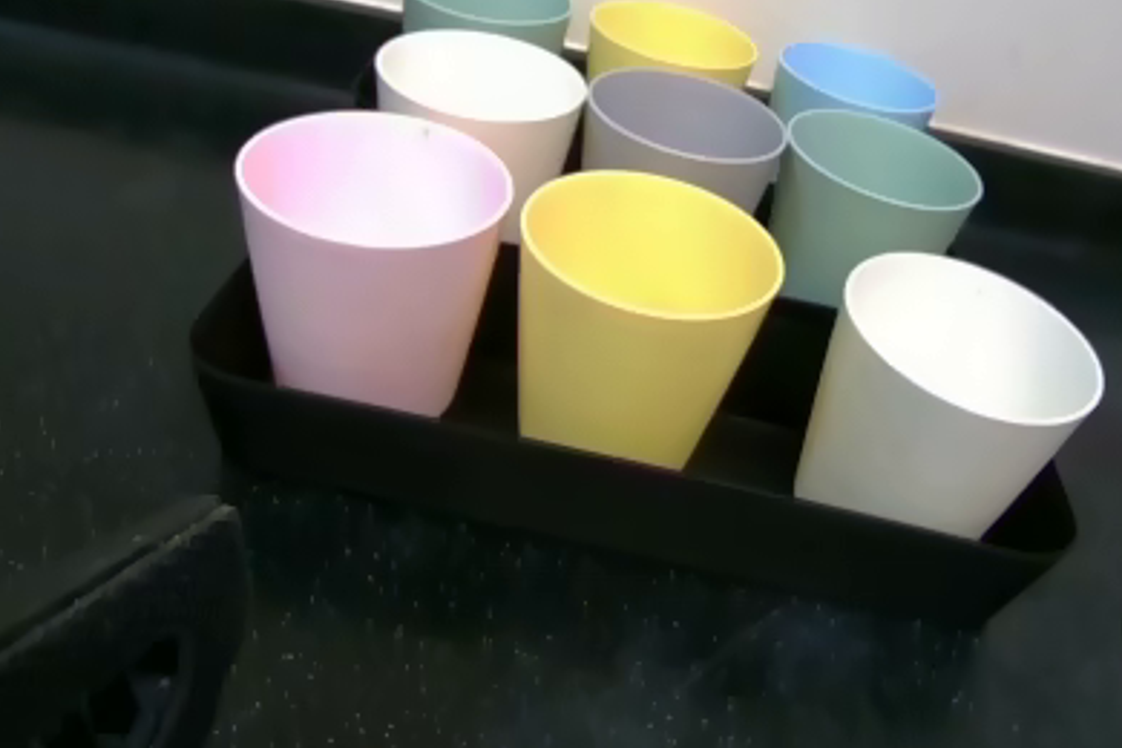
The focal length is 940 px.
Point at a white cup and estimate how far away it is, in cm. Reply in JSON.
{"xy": [942, 412], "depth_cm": 23.8}
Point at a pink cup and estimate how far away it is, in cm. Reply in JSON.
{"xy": [375, 188], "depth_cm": 29.4}
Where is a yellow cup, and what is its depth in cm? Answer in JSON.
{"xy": [648, 260], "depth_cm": 30.2}
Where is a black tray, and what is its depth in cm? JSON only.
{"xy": [712, 519], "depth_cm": 27.1}
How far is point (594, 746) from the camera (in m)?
0.230
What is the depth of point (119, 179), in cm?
39.5
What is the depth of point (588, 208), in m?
0.291
